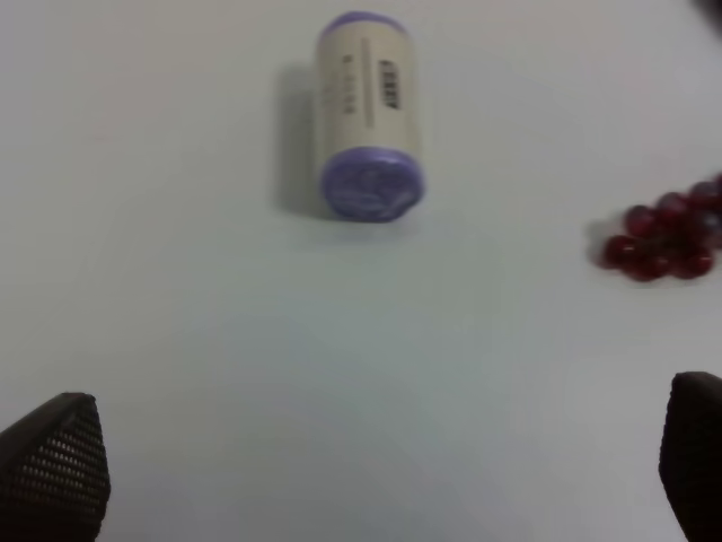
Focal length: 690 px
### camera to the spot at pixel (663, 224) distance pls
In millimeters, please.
That's 392 mm.

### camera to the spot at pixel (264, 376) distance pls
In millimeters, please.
375 mm, roughly.

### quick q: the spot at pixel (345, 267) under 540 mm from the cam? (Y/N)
Y

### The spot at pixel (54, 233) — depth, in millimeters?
About 416 mm.

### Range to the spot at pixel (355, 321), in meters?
The depth is 0.389 m.

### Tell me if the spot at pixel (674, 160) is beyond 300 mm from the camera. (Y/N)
Y

